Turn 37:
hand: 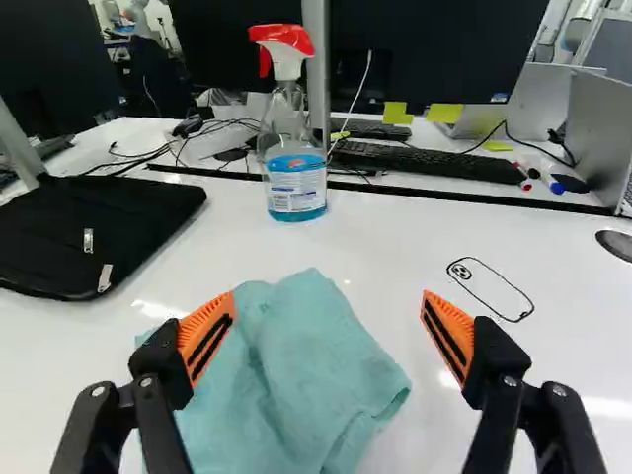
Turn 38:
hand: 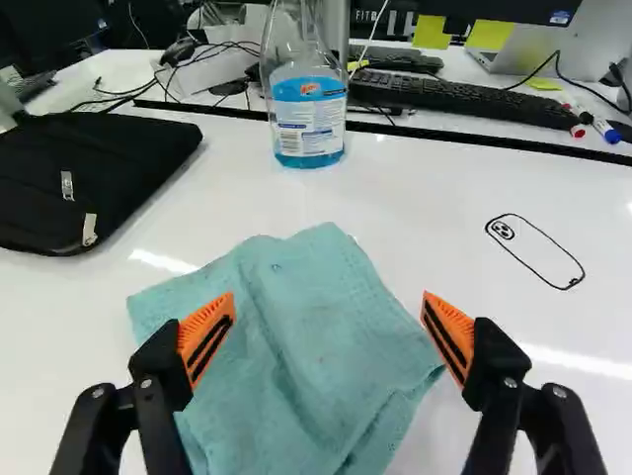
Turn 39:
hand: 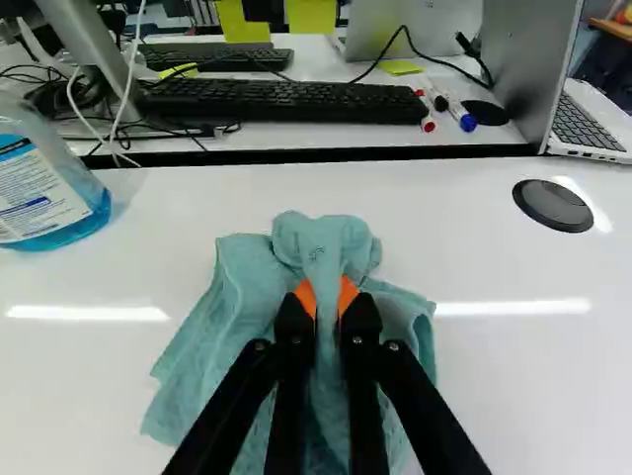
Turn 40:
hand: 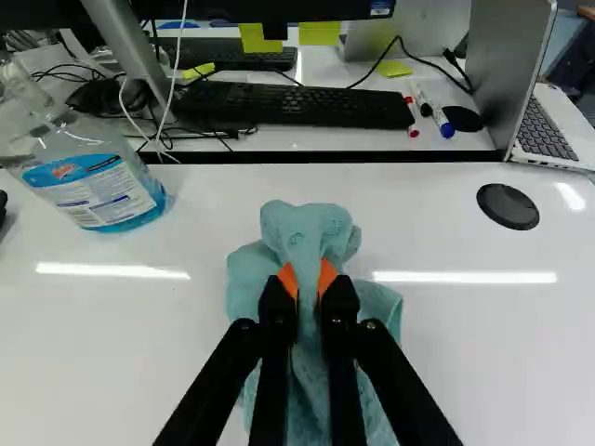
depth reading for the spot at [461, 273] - 0.277 meters
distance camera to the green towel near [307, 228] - 0.144 meters
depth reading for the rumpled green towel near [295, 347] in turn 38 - 0.171 meters
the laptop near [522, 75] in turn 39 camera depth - 0.331 meters
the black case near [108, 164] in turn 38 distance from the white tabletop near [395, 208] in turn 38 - 0.357 meters
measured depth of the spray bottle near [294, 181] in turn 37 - 0.372 meters
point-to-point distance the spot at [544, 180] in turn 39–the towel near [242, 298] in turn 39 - 0.388 meters
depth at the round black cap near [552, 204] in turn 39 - 0.275 meters
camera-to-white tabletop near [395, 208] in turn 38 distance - 0.309 meters
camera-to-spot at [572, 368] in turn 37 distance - 0.235 meters
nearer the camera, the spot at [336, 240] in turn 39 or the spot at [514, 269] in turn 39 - the spot at [336, 240] in turn 39
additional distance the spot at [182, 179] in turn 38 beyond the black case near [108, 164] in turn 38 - 0.061 meters
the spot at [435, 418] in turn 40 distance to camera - 0.082 meters
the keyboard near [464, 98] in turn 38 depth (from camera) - 0.438 meters
